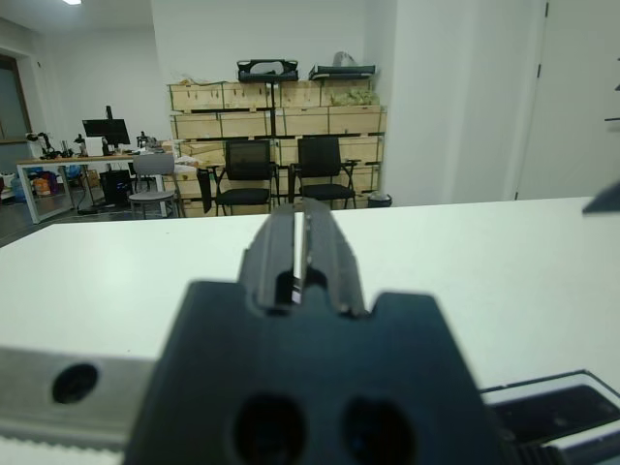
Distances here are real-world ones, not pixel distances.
how far is it the point at (373, 192) to the point at (366, 58)

It's about 1.31 meters.

the depth at the point at (604, 268)?

That's 0.40 meters.

Pick the nearer of the point at (42, 123) and the point at (274, 127).

The point at (274, 127), I think.

Give the depth of the point at (366, 58) relative to the camera.

2.80 meters from the camera.

Distance from the point at (274, 127) to the point at (170, 186)?

My estimate is 1.09 meters.

Which is nearest the camera out of the point at (20, 450) and the point at (170, 186)?

The point at (20, 450) is nearer the lens.

How much distance separates the camera from the point at (373, 192)?

2.83 meters, roughly.

What distance is there between the point at (20, 450) and the point at (42, 123)?

5.14 meters or so.

